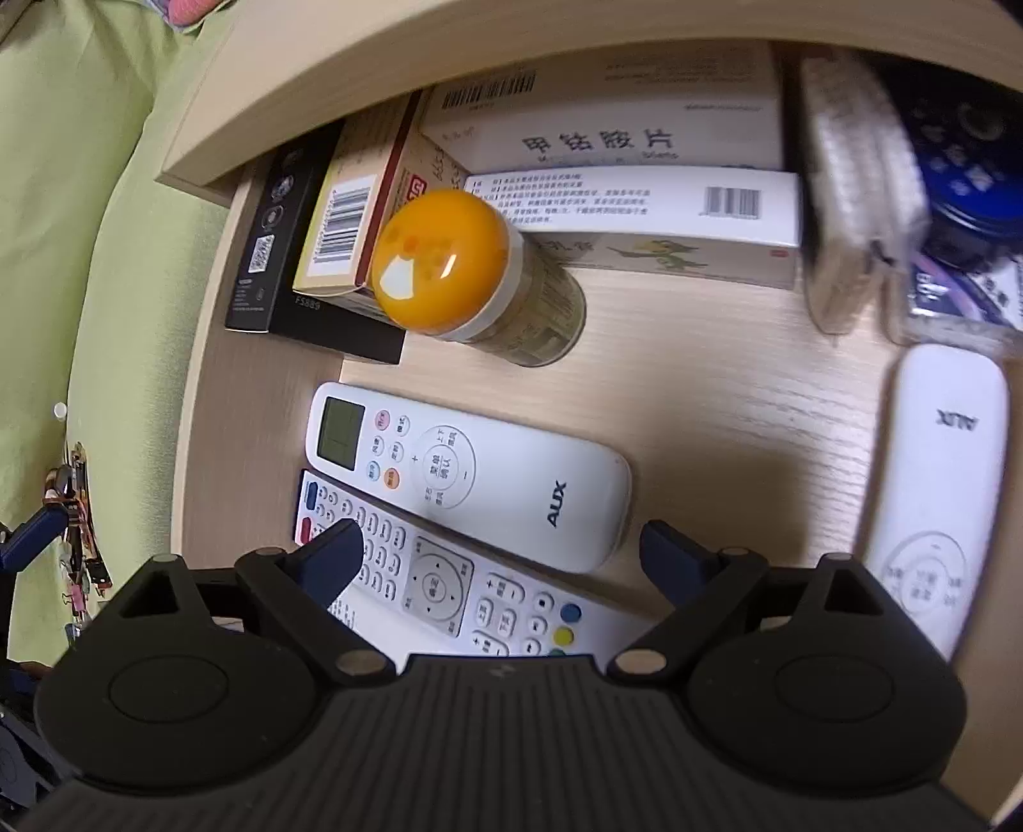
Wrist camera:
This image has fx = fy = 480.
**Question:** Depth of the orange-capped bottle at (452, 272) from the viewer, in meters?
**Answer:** 0.117

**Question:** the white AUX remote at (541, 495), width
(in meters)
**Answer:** 0.042

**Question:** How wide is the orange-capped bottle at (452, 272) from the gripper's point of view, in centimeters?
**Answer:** 3.7

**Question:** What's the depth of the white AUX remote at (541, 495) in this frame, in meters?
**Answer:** 0.153

